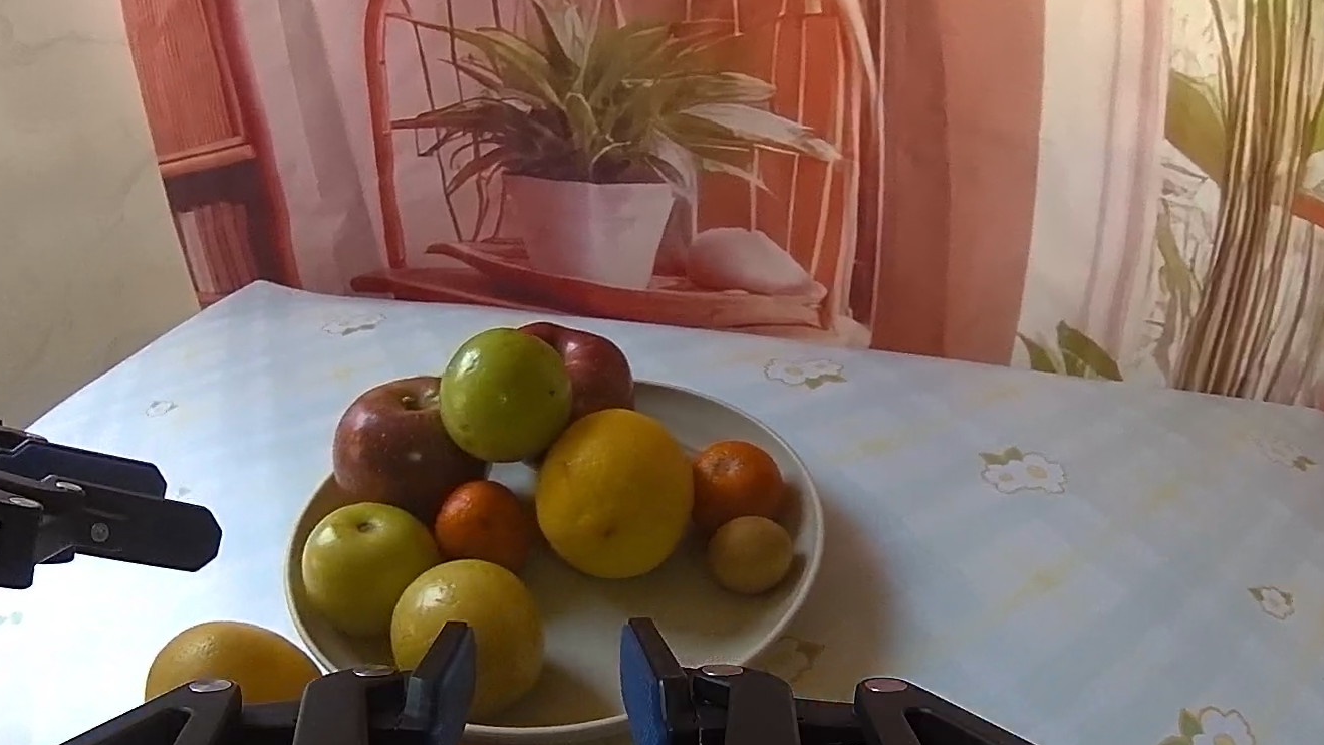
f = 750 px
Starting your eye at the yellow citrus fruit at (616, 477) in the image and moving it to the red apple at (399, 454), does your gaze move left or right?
Left.

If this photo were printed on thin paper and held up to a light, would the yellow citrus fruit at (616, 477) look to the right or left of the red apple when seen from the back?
Left.

